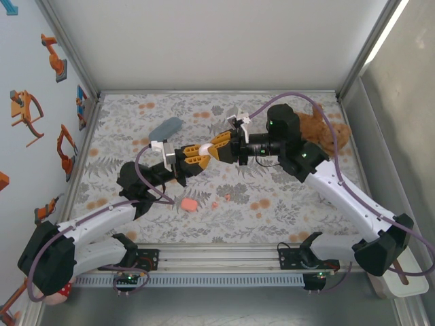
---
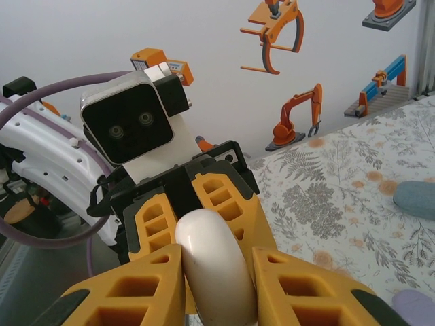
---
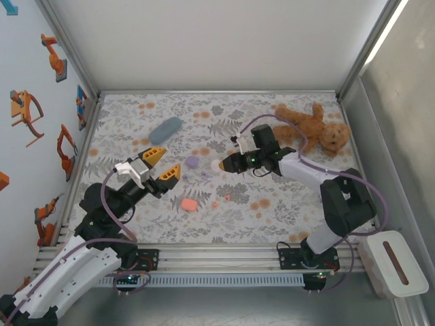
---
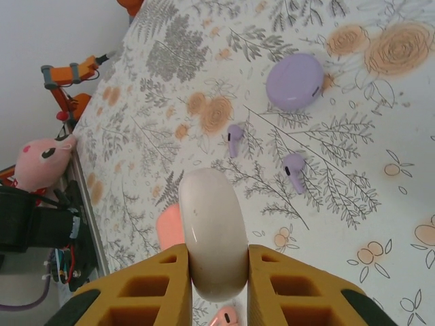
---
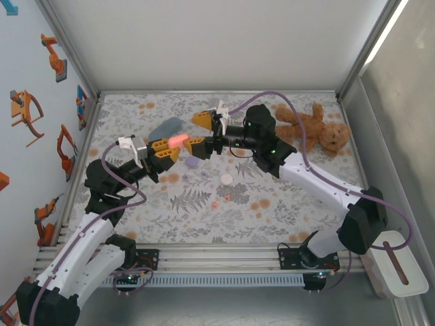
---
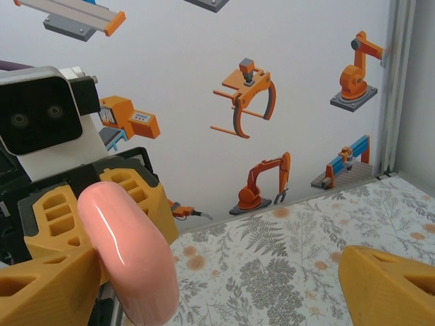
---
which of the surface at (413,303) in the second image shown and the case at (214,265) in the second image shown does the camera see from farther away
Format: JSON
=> {"estimate": "surface at (413,303) in the second image shown"}
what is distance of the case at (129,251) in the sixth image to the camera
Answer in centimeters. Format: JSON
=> {"estimate_cm": 8.5}
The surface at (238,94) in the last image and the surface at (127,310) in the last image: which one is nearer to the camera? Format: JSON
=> {"estimate": "surface at (127,310) in the last image"}
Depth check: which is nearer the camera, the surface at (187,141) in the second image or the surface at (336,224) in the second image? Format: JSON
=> {"estimate": "surface at (187,141) in the second image"}
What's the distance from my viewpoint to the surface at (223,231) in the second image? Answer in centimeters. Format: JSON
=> {"estimate_cm": 9.2}
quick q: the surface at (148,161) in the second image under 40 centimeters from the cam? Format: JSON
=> {"estimate": true}
